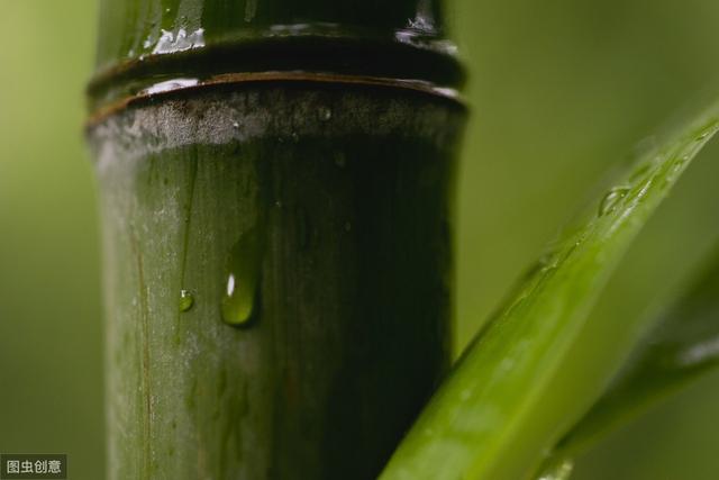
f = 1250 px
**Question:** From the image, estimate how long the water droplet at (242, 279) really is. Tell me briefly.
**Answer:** It comes to about 0.01 meters.

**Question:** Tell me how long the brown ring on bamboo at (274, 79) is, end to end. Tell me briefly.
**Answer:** 0.04 meters.

